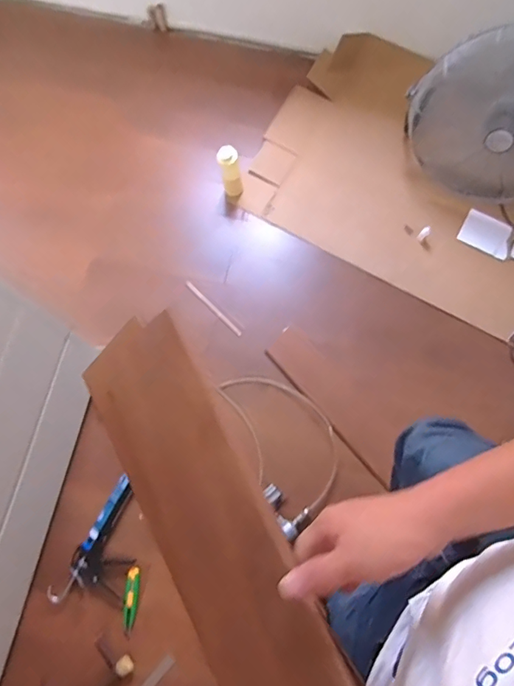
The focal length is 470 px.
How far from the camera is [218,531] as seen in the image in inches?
18.09

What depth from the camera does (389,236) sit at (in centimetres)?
159.9

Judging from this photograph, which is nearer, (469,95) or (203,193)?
(469,95)

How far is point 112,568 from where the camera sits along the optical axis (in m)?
1.35

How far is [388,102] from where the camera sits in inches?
67.18

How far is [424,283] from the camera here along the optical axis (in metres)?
1.58

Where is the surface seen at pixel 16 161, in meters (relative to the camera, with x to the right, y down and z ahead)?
(-0.825, -0.622, 1.605)

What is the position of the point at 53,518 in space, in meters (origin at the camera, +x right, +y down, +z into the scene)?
(-0.583, 0.502, 1.343)

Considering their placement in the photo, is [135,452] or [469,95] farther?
[469,95]

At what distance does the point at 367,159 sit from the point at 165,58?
82.3 centimetres

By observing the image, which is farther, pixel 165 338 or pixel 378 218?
pixel 378 218

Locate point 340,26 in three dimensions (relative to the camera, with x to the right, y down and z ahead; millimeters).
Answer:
(305, -1147, 1689)

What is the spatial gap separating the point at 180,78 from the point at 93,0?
54.0 centimetres

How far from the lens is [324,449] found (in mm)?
1435

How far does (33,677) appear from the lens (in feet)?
4.20

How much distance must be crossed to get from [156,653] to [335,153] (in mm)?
1683

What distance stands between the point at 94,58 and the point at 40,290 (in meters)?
0.82

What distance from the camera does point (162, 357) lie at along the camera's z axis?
0.50 metres

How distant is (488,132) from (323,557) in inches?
56.97

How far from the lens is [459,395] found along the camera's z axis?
149.7cm

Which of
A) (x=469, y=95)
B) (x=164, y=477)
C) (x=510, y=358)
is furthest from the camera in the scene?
(x=510, y=358)

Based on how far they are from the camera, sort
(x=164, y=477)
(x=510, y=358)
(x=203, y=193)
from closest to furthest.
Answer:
(x=164, y=477) < (x=510, y=358) < (x=203, y=193)

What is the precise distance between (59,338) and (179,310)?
19.01 inches
